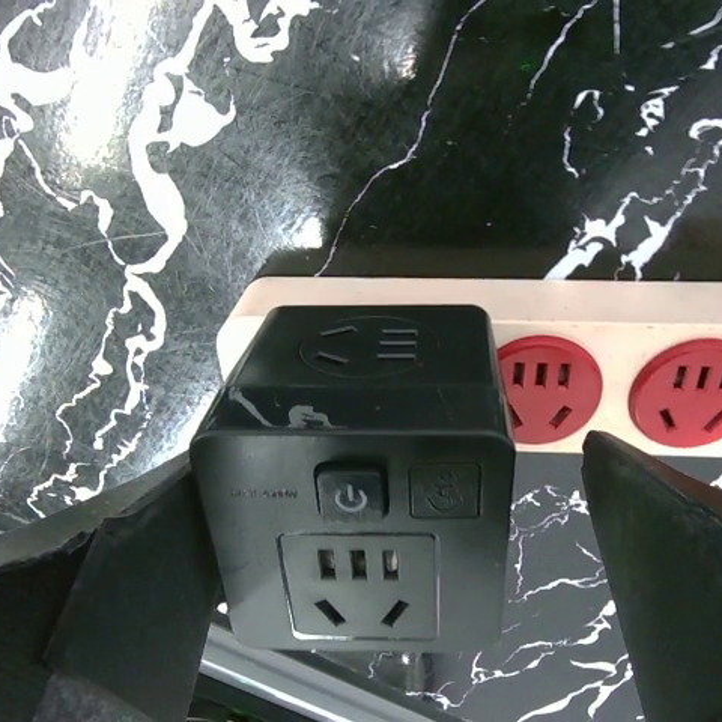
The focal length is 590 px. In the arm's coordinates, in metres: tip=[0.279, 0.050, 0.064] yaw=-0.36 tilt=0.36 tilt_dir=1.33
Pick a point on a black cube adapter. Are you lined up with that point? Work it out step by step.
Black cube adapter: at (355, 468)
Going straight down, the gripper lands at: (411, 444)
Offset right in the picture ~ -0.008 m
Offset up in the picture ~ 0.023 m (measured parallel to the ground, though from here the point appears below the landing spot)
Picture right, in the arm's axes = (cos(yaw), sin(yaw)) = (cos(-0.36), sin(-0.36)) = (0.936, -0.352)
Picture up, in the arm's axes = (-sin(yaw), cos(yaw)) = (0.352, 0.936)
Move = offset right * picture right + offset up * picture up = -0.008 * (0.936, -0.352) + 0.023 * (0.352, 0.936) = (0.001, 0.024) m
New position = tip + move = (0.279, 0.050) + (0.001, 0.024) = (0.280, 0.074) m
Length of the move = sqrt(0.001**2 + 0.024**2) = 0.024 m
Lined up (within 0.02 m)? 0.024 >= 0.02, so no
